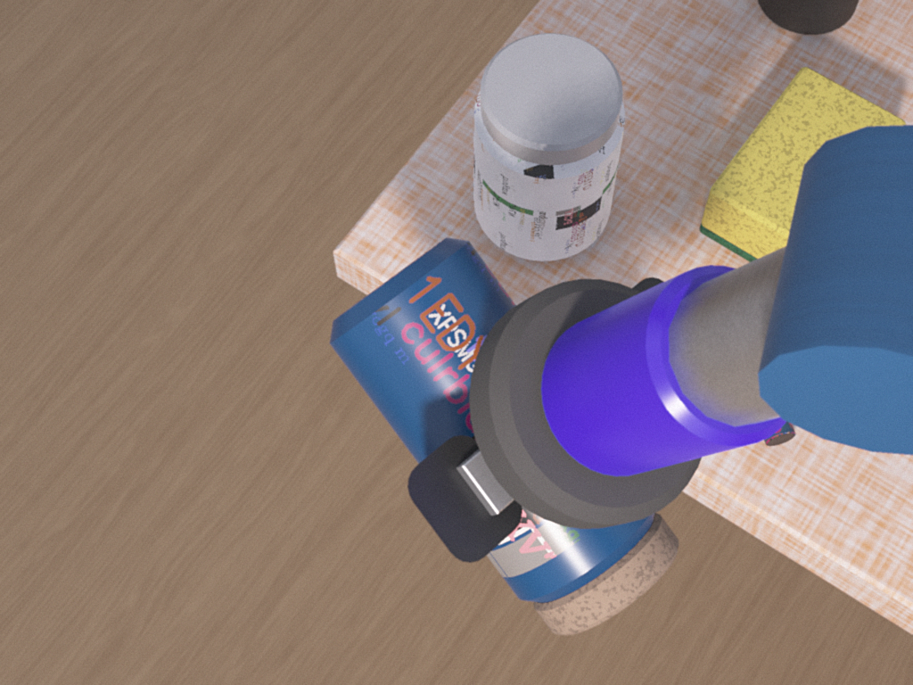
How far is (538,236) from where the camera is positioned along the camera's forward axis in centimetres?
68.6

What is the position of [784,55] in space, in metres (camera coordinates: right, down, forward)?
(0.170, -0.148, 0.764)

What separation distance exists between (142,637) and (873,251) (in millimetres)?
1319

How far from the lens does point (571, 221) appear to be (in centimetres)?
67.7

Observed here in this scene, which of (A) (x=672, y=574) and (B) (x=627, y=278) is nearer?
(B) (x=627, y=278)

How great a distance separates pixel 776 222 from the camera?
0.676 meters

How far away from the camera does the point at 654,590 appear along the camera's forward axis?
1551mm

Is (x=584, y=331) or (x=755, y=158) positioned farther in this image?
(x=755, y=158)

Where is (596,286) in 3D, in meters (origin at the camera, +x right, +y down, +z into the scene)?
(0.046, -0.018, 0.487)

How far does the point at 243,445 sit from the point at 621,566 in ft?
3.725

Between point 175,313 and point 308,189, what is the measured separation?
221mm

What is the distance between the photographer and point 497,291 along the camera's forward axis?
536mm

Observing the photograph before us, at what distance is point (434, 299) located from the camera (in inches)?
20.41

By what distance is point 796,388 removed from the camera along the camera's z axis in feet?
1.127

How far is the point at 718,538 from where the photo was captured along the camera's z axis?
5.165 ft

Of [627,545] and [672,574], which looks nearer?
[627,545]

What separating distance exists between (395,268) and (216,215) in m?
1.074

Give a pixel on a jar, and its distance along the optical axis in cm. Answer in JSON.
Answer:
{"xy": [546, 145], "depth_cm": 62.4}
